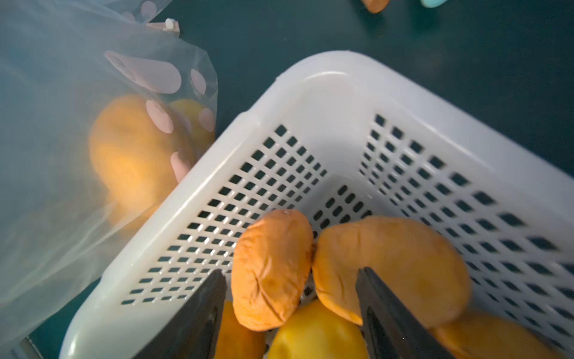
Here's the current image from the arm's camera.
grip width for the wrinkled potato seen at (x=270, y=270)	5cm
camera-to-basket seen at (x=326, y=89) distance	12cm
